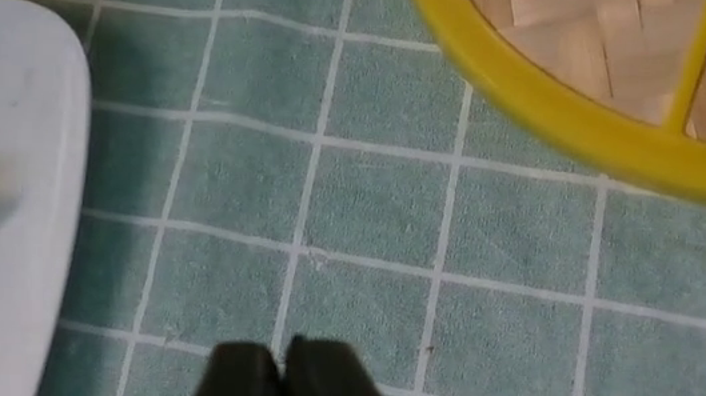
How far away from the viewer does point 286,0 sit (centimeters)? Around 43.4 centimeters.
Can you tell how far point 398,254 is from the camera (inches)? Around 16.0 inches.
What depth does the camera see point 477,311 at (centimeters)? Maybe 39.7 centimeters.
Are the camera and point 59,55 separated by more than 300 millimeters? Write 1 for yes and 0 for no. 1
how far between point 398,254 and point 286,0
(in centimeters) It's about 10.2 centimeters.
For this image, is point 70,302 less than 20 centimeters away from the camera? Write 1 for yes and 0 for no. 0
